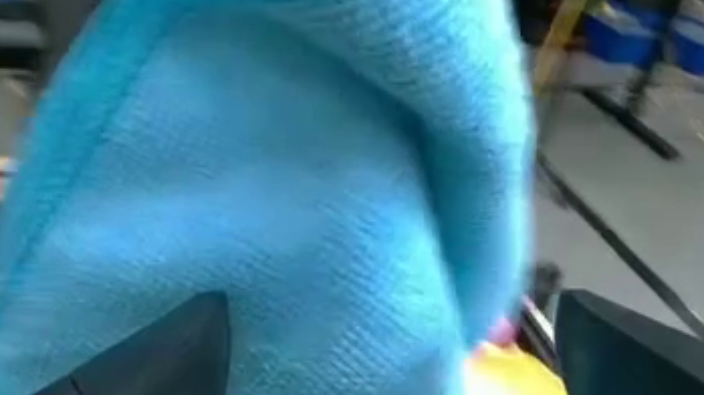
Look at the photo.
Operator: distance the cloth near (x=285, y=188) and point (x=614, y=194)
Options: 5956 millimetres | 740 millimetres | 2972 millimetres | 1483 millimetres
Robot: 2972 millimetres
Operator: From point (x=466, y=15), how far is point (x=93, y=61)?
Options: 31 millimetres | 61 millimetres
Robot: 61 millimetres
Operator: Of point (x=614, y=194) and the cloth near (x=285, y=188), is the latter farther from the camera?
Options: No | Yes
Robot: No
